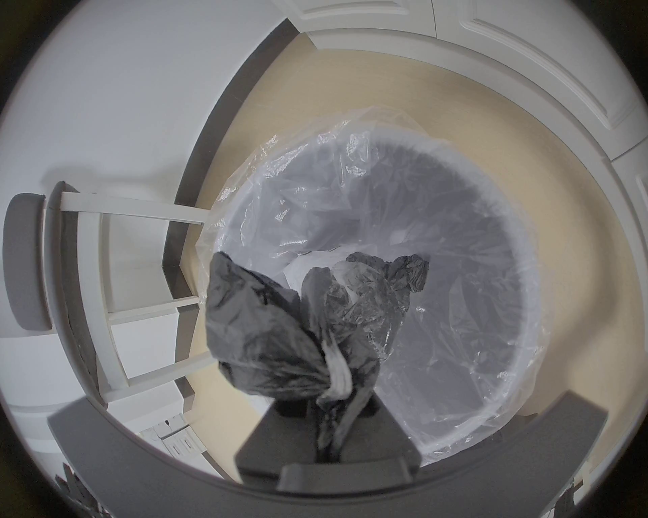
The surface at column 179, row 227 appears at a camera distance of 62.3 cm.
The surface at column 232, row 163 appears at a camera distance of 49.9 cm.
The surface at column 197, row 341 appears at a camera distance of 69.9 cm.
